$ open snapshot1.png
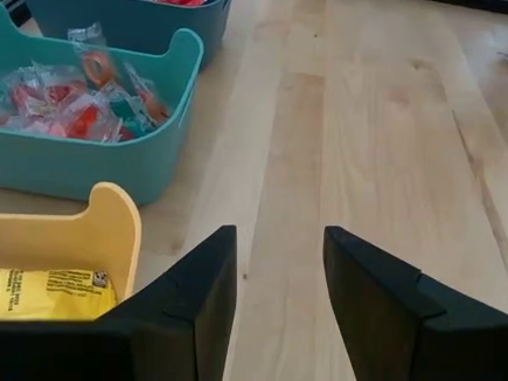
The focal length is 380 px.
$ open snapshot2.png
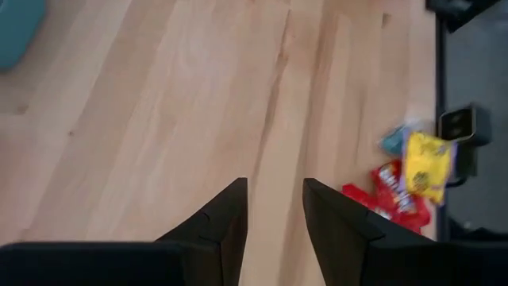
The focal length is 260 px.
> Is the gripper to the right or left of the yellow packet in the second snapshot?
left
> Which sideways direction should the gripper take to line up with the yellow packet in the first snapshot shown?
left
